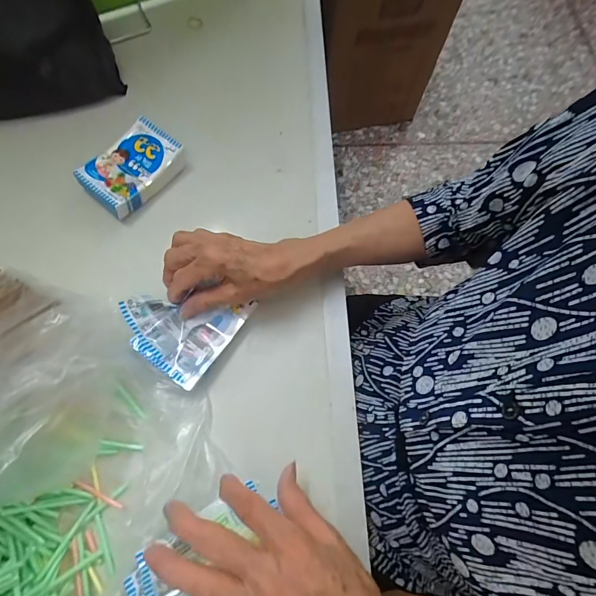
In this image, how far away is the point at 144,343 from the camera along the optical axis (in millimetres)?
345

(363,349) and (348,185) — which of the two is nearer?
(363,349)

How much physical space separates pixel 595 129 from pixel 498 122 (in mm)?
1277

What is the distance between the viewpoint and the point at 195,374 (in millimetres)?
349

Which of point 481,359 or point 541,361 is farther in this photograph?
point 481,359

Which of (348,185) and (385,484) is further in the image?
(348,185)

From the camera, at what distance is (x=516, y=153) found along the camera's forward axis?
1.028 ft

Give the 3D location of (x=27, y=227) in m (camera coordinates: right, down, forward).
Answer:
(-0.374, -0.098, 0.517)

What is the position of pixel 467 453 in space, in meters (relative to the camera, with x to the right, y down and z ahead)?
(0.123, 0.113, 0.272)

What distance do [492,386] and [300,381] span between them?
0.190 m

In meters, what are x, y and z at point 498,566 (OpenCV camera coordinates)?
(0.131, 0.175, 0.243)

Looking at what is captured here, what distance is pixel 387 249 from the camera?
378 millimetres

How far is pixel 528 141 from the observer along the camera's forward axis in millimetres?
304

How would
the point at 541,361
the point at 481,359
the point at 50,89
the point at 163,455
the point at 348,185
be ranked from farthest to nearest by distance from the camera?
the point at 348,185, the point at 50,89, the point at 163,455, the point at 481,359, the point at 541,361

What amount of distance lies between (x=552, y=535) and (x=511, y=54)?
180.3 cm

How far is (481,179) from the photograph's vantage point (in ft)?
1.152

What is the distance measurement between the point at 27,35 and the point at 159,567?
536 mm

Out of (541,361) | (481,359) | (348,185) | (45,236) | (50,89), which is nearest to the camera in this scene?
(541,361)

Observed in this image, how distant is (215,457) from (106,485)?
0.097 metres

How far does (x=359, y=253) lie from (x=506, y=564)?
26.3 centimetres

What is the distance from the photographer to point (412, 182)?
123.4 cm

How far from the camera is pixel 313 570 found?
0.755ft

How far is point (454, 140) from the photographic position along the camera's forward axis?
4.268ft
